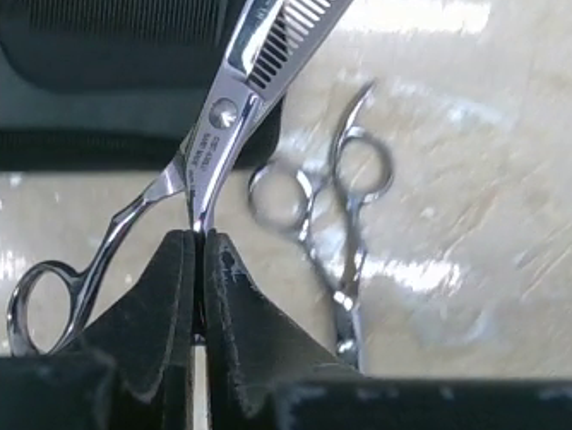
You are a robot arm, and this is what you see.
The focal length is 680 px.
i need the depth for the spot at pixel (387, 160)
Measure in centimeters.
25.5 centimeters

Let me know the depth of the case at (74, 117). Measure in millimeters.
226 millimeters

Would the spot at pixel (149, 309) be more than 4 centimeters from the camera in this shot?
yes

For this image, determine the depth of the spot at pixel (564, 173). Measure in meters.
0.267 meters

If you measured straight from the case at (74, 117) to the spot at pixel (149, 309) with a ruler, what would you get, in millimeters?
147 millimeters

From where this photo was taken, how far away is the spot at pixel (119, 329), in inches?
3.5 inches

